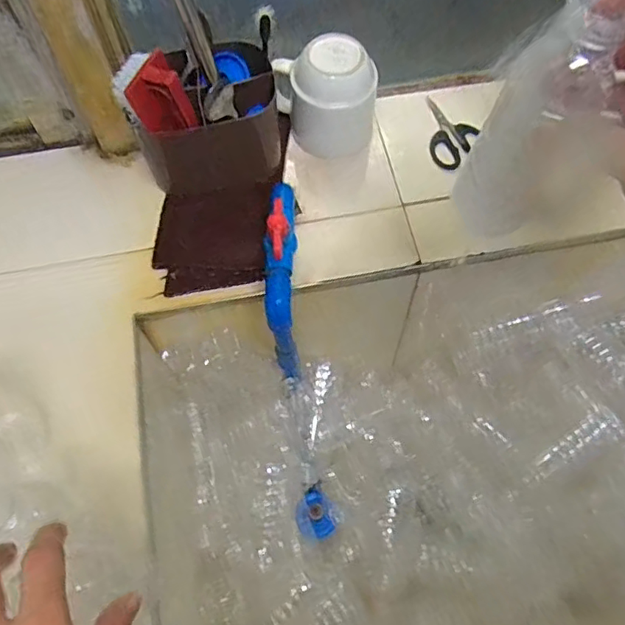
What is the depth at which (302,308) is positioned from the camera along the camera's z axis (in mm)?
828

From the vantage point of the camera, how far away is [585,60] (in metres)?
0.297

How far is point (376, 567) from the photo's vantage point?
73.1 centimetres

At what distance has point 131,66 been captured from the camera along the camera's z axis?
1.684 feet

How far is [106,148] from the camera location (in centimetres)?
67.5

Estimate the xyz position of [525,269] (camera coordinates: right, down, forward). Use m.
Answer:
(0.306, -0.062, 0.812)

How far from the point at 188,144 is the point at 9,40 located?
0.643 ft

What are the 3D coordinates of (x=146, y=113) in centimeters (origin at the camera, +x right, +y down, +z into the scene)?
(-16.0, -19.2, 54.2)

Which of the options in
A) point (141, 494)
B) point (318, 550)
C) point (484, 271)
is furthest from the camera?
point (484, 271)

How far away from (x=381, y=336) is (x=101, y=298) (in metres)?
0.392

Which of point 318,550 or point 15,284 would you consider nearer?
point 15,284

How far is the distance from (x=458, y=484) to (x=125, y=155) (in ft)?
1.899

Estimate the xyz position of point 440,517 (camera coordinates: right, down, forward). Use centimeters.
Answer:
(17.3, 27.6, 76.2)

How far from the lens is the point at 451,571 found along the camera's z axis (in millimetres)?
696

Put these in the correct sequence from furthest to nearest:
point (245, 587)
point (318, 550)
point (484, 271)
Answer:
point (484, 271)
point (318, 550)
point (245, 587)

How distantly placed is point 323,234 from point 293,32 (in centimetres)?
22.8

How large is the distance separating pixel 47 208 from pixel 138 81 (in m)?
0.243

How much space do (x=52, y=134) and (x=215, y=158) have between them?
0.219 metres

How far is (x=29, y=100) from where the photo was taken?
628 millimetres

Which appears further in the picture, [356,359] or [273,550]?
[356,359]

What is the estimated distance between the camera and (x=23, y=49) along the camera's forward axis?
56.9cm

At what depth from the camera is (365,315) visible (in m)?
0.829

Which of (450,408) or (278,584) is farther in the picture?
(450,408)
